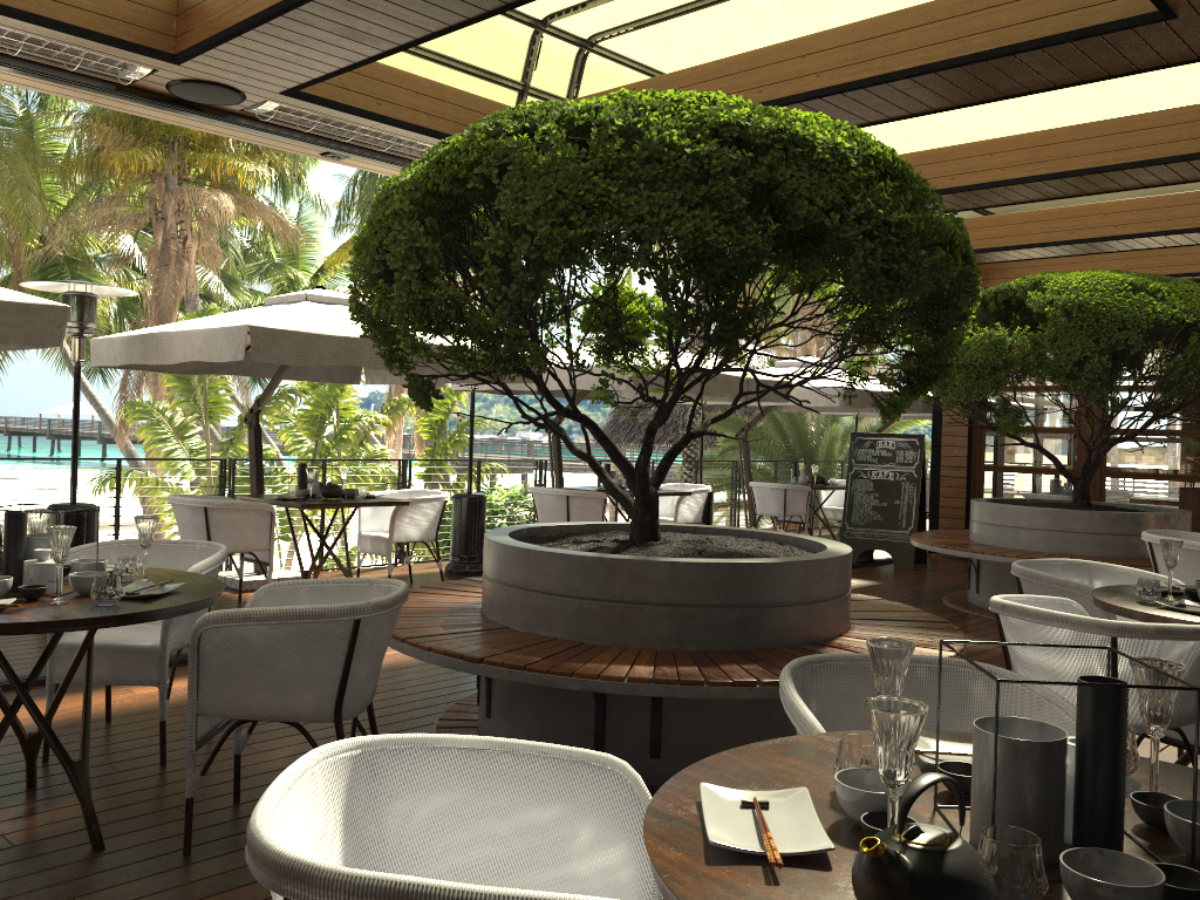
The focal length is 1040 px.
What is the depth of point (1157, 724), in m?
1.63
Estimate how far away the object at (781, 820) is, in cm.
148.6
